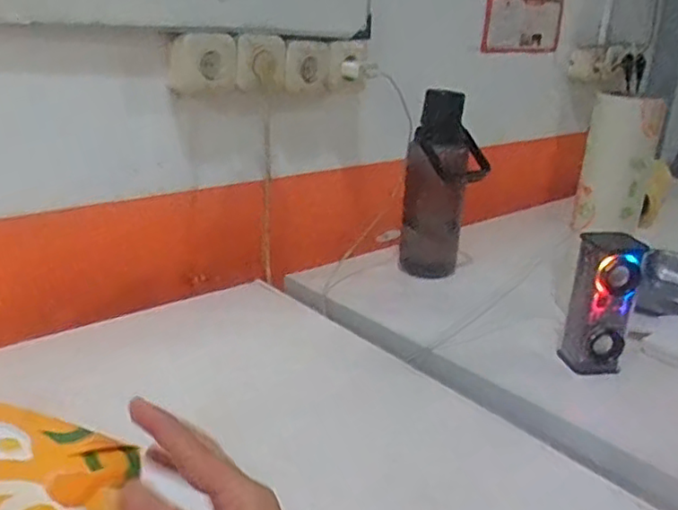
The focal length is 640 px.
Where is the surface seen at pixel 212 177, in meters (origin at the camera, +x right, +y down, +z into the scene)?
(-0.176, -0.108, 0.886)

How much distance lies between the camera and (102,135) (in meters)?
0.809

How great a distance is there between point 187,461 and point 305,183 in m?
0.671

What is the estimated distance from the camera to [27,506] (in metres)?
0.293

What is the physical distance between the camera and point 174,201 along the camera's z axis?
34.67 inches

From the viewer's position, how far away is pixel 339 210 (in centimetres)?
100.2

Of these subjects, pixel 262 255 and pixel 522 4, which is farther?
pixel 522 4

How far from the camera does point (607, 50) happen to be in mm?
1289

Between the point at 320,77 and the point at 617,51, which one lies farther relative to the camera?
the point at 617,51

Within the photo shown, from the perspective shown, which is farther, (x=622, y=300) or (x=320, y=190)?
(x=320, y=190)

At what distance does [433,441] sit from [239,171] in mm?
466

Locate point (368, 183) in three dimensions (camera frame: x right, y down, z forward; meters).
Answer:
(0.045, -0.110, 0.982)

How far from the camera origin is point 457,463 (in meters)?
0.589

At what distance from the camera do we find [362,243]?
1.026 m

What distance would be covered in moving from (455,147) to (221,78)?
13.30 inches

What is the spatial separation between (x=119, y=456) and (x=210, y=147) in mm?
583

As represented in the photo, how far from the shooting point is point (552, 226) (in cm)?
90.3

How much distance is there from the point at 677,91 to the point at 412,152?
1.028 metres

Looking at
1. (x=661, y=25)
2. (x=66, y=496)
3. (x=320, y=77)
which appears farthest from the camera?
(x=661, y=25)

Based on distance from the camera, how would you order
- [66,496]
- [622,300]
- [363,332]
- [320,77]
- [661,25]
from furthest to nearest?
[661,25] → [320,77] → [363,332] → [622,300] → [66,496]

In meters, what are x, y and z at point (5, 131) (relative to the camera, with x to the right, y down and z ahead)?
(-0.381, -0.141, 0.727)

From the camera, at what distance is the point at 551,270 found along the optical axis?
36.19 inches

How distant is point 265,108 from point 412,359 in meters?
0.397
